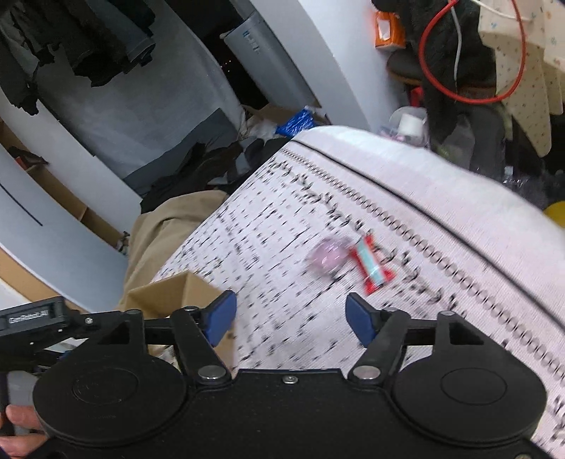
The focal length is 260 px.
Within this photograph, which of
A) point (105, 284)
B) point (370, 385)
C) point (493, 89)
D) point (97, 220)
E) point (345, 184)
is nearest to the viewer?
point (370, 385)

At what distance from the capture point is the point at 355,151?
0.383 m

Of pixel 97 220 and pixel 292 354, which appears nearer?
pixel 292 354

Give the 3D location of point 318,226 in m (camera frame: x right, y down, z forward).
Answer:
(0.038, -0.009, 0.350)

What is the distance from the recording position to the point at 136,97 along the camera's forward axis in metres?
1.396

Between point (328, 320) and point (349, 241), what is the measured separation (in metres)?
0.095

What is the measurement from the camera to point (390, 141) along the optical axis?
1.184ft

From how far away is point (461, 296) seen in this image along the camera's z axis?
20.0 cm

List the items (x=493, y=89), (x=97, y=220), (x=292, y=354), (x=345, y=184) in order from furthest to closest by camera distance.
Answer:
(x=97, y=220)
(x=493, y=89)
(x=345, y=184)
(x=292, y=354)

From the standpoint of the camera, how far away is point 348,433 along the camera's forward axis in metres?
0.038

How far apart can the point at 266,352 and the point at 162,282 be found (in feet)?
0.537

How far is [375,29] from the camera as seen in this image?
24.54 inches

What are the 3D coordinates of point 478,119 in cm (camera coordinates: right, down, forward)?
(50.1, -30.1, 52.3)

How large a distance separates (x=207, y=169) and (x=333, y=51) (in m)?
0.994

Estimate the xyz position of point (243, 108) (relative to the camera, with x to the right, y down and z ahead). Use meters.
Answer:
(-0.337, -0.912, 1.773)

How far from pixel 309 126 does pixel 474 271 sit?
0.989m

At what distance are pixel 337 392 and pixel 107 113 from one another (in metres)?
1.976

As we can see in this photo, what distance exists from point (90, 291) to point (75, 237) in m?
0.378

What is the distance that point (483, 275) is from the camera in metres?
0.195

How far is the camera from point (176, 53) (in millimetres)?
1371

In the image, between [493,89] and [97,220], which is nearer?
[493,89]

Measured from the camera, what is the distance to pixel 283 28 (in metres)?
0.658

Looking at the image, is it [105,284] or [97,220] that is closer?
[105,284]
